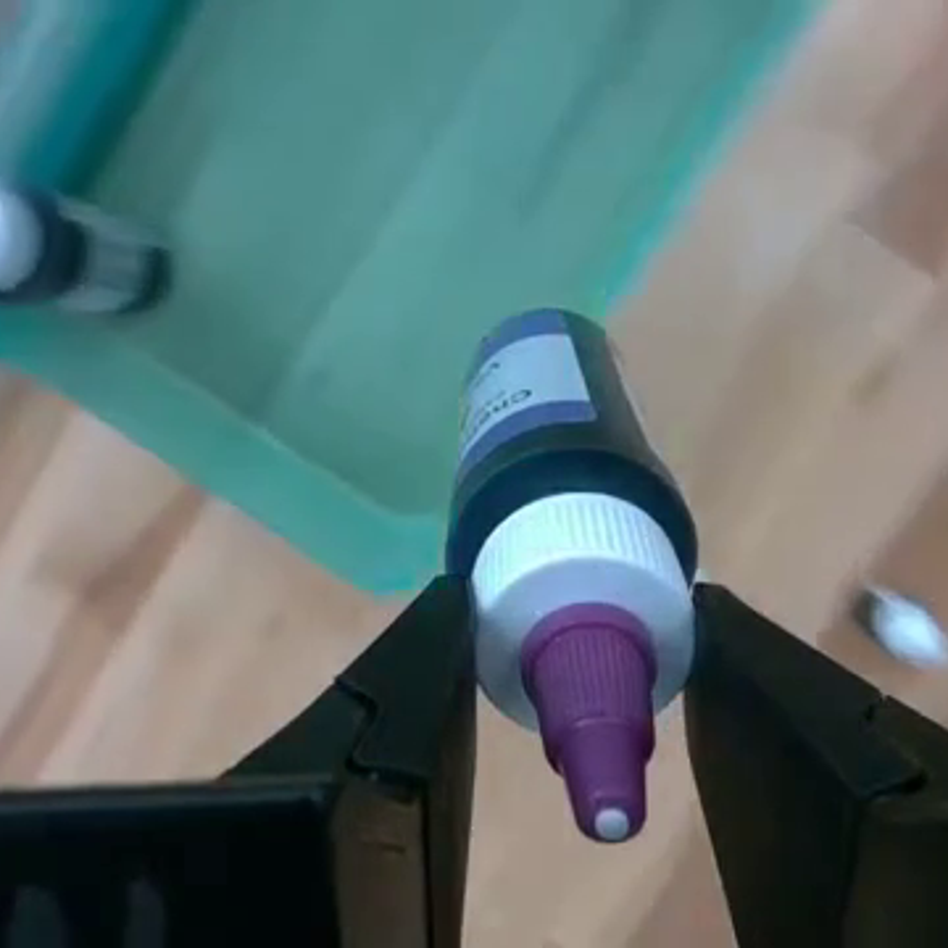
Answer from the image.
The dark purple cap at (588,659) is the target. Which way does the small bottle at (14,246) have to move in the image to reach it, right or left?
Right
Is the width of the dark purple cap at (588,659) greater than 0.022 m?
Nope
In comparison with the teal tray at (406,167), is the small bottle positioned left or right in the photo?
Left
Hey, can you tell me whether the small bottle is closer to the camera or farther from it than the dark purple cap at (588,659)?
Farther
With respect to the camera, is the teal tray at (406,167) moved farther or closer when it's brought to the dark purple cap at (588,659)?
Closer
In the image, to move the dark purple cap at (588,659) to the teal tray at (406,167), is the direction down or up?
Up
